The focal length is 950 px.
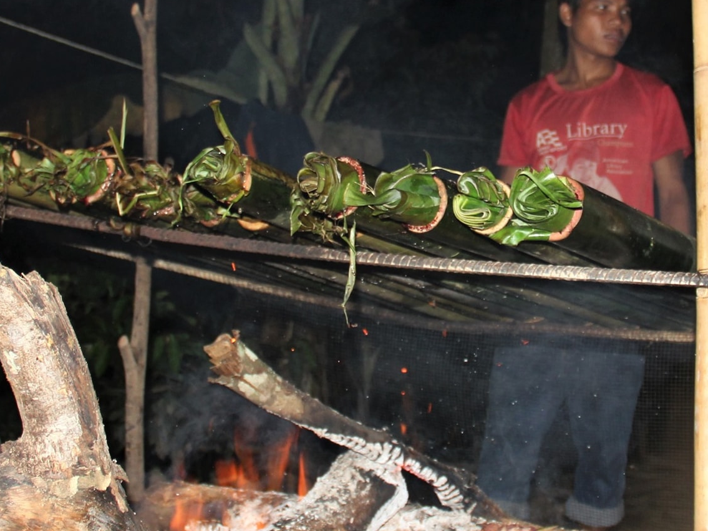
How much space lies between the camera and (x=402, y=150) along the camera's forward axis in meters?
7.74

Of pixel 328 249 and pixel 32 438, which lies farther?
pixel 328 249

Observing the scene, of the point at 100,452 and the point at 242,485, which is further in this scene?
the point at 242,485

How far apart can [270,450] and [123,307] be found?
2224 mm

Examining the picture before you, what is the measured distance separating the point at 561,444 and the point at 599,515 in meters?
0.31

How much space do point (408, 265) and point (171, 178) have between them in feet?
2.30

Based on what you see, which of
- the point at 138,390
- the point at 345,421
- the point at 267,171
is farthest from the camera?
the point at 138,390

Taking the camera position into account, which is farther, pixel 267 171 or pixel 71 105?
pixel 71 105

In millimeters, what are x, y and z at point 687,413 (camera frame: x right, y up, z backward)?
(1275, -566, -3638)

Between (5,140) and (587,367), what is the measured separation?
13.3 feet

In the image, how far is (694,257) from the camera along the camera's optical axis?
251 cm

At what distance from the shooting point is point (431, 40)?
9630mm

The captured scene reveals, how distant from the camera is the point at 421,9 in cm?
954

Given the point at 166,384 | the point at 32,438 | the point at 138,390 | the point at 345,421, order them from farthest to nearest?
the point at 166,384
the point at 138,390
the point at 345,421
the point at 32,438

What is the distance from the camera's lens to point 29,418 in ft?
6.02

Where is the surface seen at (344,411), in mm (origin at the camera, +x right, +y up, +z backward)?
(-40, -622, -4053)

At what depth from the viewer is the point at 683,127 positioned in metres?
3.93

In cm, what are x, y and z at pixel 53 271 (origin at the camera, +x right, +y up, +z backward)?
(-202, -4, -638)

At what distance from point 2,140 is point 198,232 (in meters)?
3.72

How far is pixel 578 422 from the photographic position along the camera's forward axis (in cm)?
374

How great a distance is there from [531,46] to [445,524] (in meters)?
7.42

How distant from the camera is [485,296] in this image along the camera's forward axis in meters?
3.07

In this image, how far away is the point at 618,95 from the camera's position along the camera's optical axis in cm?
400
